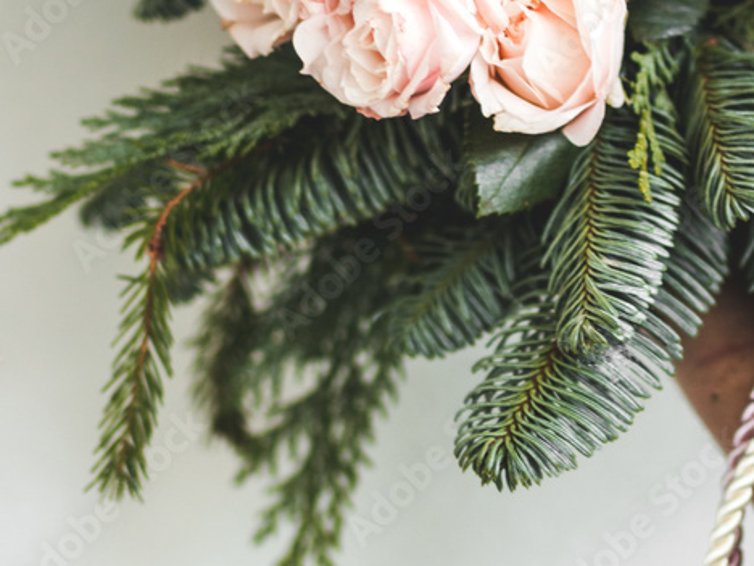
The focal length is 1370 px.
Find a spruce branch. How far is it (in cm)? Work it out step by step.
Pixel: (606, 241)
Edge pixels: (584, 350), (632, 121)
Size in pixels = √((632 − 584)² + (350 − 121)²) = 234 px
True size ≈ 5.2 cm
Depth = focal length × true size / size in pixels = 1370 × 5.2 / 234 = 30.4 cm
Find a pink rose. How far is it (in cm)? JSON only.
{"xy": [548, 33], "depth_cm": 29.6}
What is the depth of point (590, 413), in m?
0.30
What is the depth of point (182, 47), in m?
0.48
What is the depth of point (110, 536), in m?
0.47
